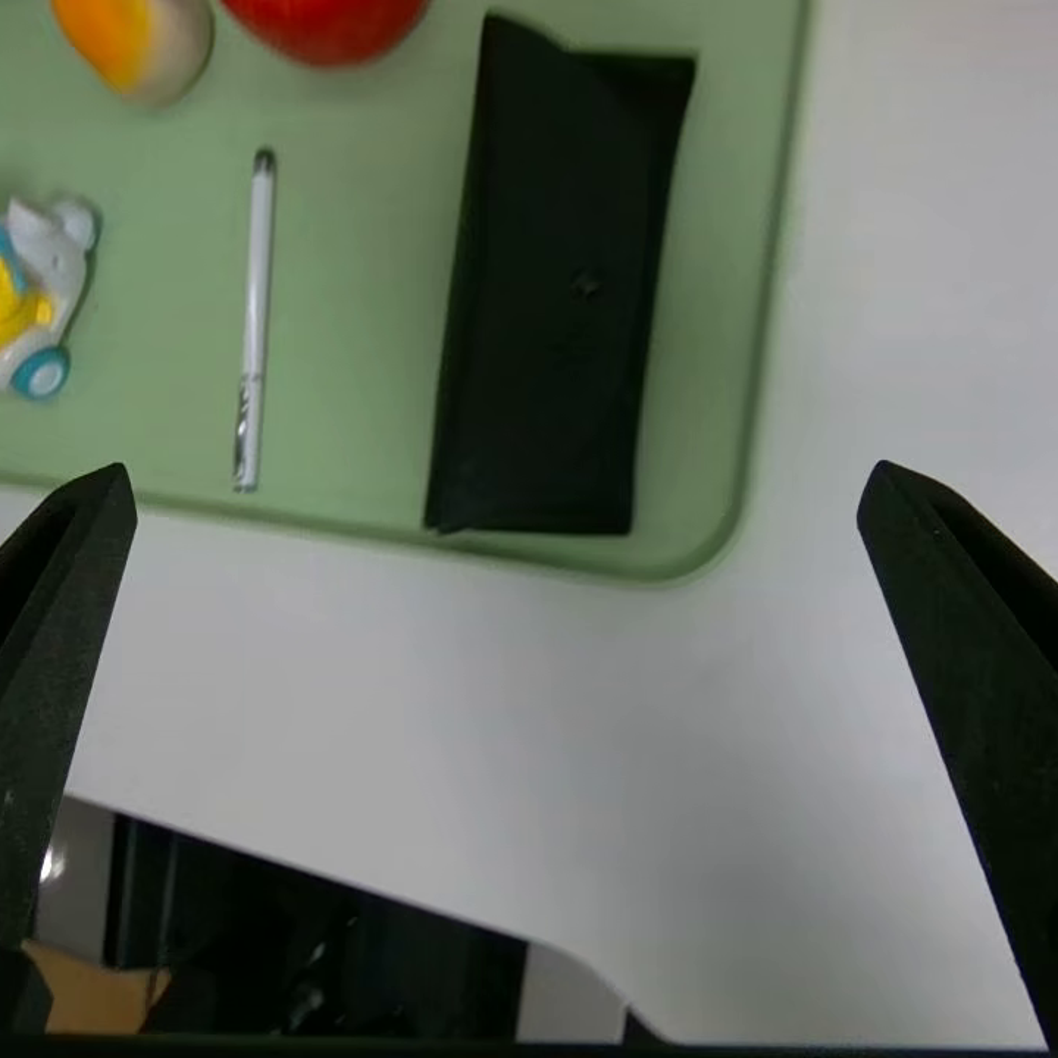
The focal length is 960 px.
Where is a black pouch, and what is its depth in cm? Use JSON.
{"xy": [576, 119], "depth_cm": 31.3}
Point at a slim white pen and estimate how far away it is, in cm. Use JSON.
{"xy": [263, 156], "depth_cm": 39.3}
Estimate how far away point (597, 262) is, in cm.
31.4
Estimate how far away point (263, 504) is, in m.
0.40
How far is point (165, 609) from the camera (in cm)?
42.7
